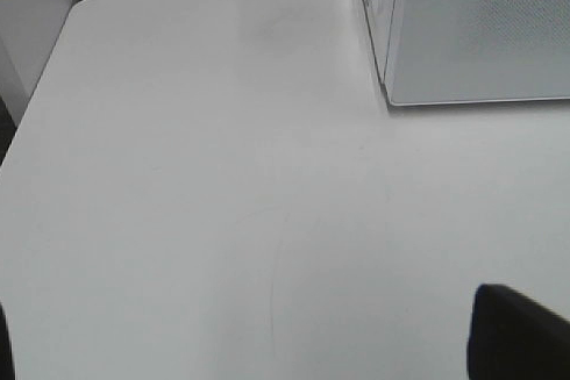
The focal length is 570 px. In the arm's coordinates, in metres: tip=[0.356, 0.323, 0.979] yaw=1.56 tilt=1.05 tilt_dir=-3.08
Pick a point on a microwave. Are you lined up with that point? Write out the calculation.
Microwave: pixel (485, 12)
Where the gripper would land if it went straight down: below the picture
Error right in the picture ≈ 0.179 m
Error up in the picture ≈ 0.332 m
Picture right, in the arm's axes = (cos(yaw), sin(yaw)) = (cos(1.56), sin(1.56)) = (0.011, 1.000)
Picture up, in the arm's axes = (-sin(yaw), cos(yaw)) = (-1.000, 0.011)
Move = error right · picture right + error up · picture up = 0.179 · (0.011, 1.000) + 0.332 · (-1.000, 0.011) = (-0.330, 0.183) m
Goal = tip + move = (0.356, 0.323) + (-0.330, 0.183) = (0.026, 0.506) m
Distance to move = √((-0.330)² + 0.183²) = 0.377 m
Lined up (within 0.02 m)? 0.377 ≥ 0.02, so no
